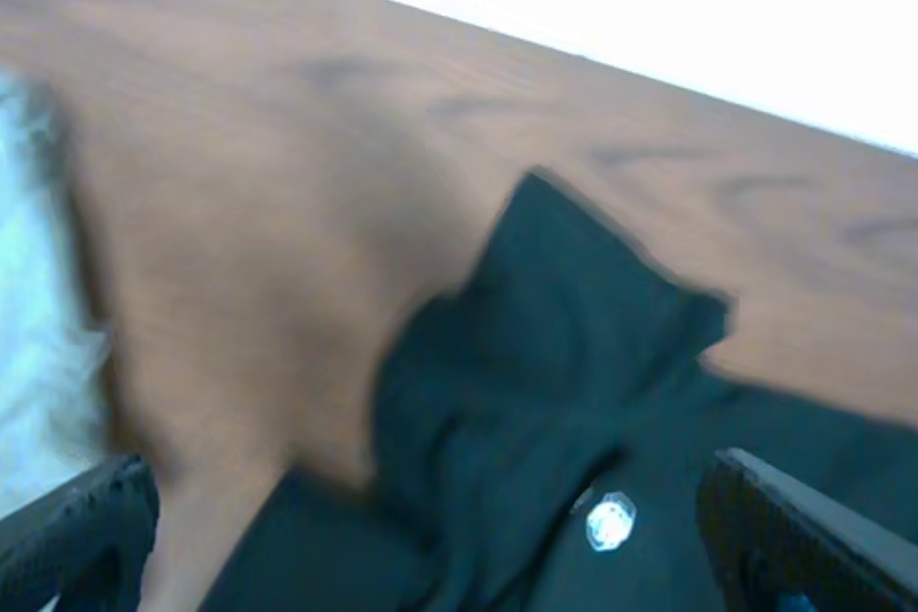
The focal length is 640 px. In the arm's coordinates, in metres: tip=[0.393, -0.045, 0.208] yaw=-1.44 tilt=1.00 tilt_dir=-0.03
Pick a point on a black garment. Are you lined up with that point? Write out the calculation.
Black garment: at (550, 403)
Spot straight below the gripper: (304, 574)
Error right in the picture ~ 0.121 m
Error up in the picture ~ 0.085 m
Picture right, in the arm's axes = (cos(yaw), sin(yaw)) = (cos(-1.44), sin(-1.44)) = (0.130, -0.991)
Picture up, in the arm's axes = (-sin(yaw), cos(yaw)) = (0.991, 0.130)
Move = error right * picture right + error up * picture up = 0.121 * (0.130, -0.991) + 0.085 * (0.991, 0.130) = (0.100, -0.109) m
Target = tip + move = (0.393, -0.045) + (0.100, -0.109) = (0.493, -0.154) m
Distance to move = sqrt(0.100**2 + (-0.109)**2) = 0.148 m
Lined up (within 0.02 m)? 0.148 >= 0.02, so no
